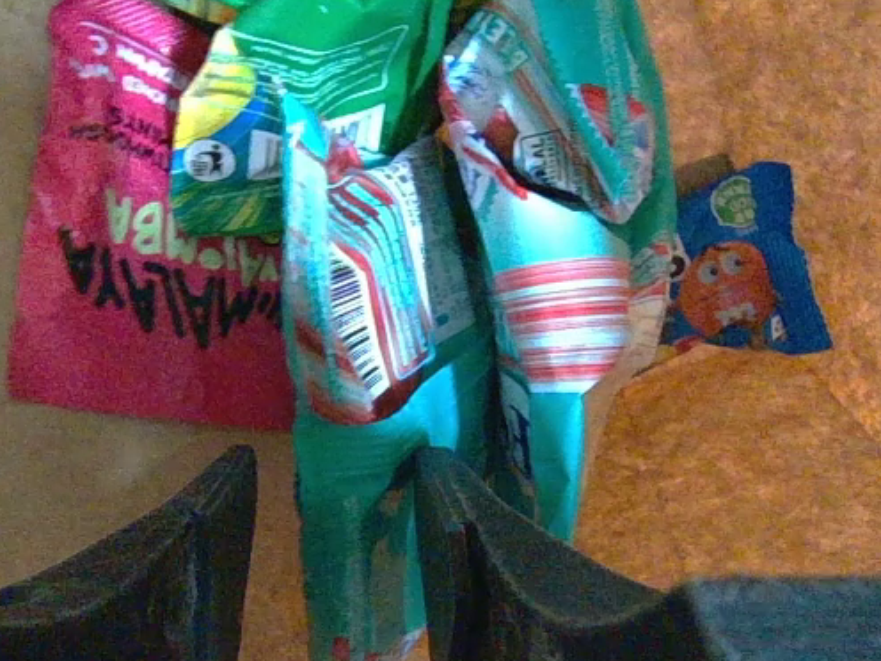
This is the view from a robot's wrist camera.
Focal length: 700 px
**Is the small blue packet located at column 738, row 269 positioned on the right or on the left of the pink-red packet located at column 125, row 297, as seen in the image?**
right

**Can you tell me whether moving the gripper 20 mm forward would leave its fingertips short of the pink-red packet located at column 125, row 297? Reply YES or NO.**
YES

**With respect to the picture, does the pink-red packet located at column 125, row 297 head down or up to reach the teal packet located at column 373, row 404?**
down

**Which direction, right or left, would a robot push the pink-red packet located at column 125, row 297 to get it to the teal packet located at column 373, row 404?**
right

